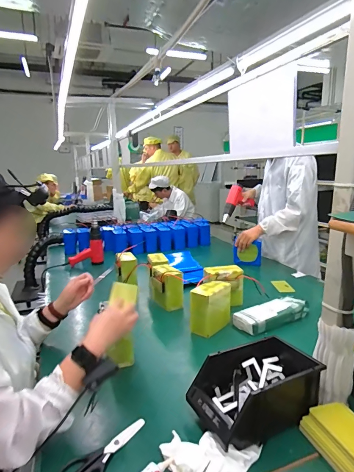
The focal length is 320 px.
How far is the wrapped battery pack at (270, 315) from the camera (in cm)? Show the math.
Endpoints: (235, 327), (306, 302)
Physical span: about 26.7 cm
Span in the image = sqrt((306 - 235)^2 + (327 - 302)^2) = 75 px
Depth = focal length * physical span / span in the image = 320 * 26.7 / 75 = 113.9 cm
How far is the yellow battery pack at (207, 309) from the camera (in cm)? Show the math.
Endpoints: (209, 281), (209, 337)
Physical span: about 19.0 cm
Span in the image = 337 - 281 = 56 px
Depth = focal length * physical span / span in the image = 320 * 19.0 / 56 = 108.6 cm
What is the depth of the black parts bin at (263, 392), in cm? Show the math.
Endpoints: (203, 426), (322, 363)
Physical span: about 29.1 cm
Span in the image = sqrt((322 - 203)^2 + (426 - 363)^2) = 135 px
Depth = focal length * physical span / span in the image = 320 * 29.1 / 135 = 69.0 cm
